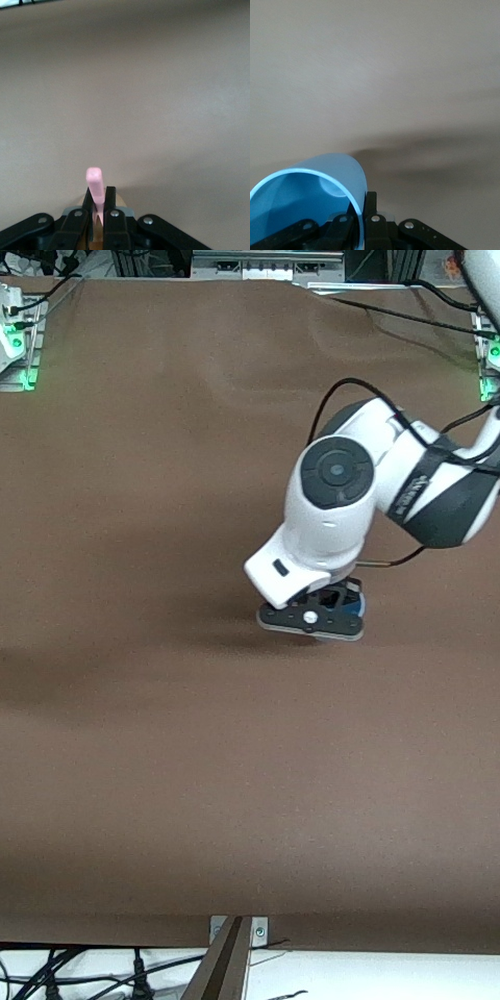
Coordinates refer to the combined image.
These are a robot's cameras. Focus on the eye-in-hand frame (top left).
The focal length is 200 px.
Q: Find out if the spot at pixel (11, 113) is farther than 100 millimeters from the camera
(1) No
(2) Yes
A: (2) Yes
Q: Depth-wise, how much farther is the spot at pixel (244, 154) than the chopstick at (95, 190)?
(1) 146 millimeters
(2) 229 millimeters
A: (2) 229 millimeters
Q: Camera distance of the spot at pixel (91, 26)?
(1) 224 millimeters
(2) 346 millimeters
(3) 145 millimeters
A: (2) 346 millimeters
Q: Determine whether the spot at pixel (8, 14) is located at a distance greater than 190 millimeters from the camera.
(1) Yes
(2) No
A: (1) Yes
Q: The spot at pixel (117, 58) is how far from the camera?
(1) 156 millimeters
(2) 510 millimeters
(3) 344 millimeters
(4) 231 millimeters
A: (3) 344 millimeters
